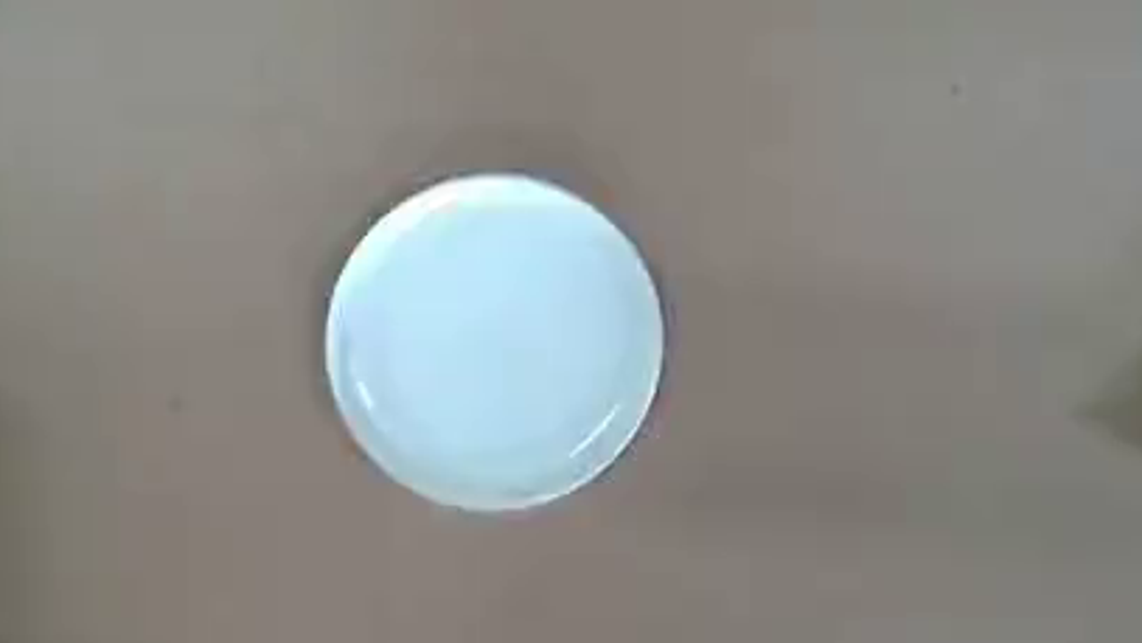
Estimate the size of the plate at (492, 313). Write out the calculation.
Actual span ≈ 18.6 cm
Opposite edges: (326, 342), (663, 342)
Span in pixels = 663 - 326 = 337 px
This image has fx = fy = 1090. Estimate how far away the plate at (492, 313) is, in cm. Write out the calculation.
Distance = focal length × actual span / span in pixels = 1090 × 18.6 / 337 = 60.2 cm
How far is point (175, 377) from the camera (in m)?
0.620
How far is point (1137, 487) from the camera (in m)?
0.650
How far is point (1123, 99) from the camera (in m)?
0.592
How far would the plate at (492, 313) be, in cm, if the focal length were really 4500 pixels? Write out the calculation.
Distance = focal length × actual span / span in pixels = 4500 × 18.6 / 337 = 248.4 cm
